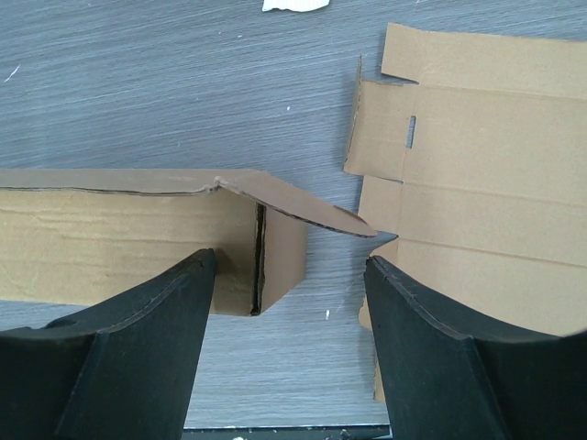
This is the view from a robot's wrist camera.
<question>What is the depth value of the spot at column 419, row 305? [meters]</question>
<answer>0.092</answer>
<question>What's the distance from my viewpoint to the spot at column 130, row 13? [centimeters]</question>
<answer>37.2</answer>
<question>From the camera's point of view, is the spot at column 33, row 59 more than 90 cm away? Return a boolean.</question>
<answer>false</answer>
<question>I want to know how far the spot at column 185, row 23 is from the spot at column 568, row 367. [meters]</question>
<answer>0.411</answer>
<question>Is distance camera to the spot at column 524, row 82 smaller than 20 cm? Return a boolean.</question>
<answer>false</answer>
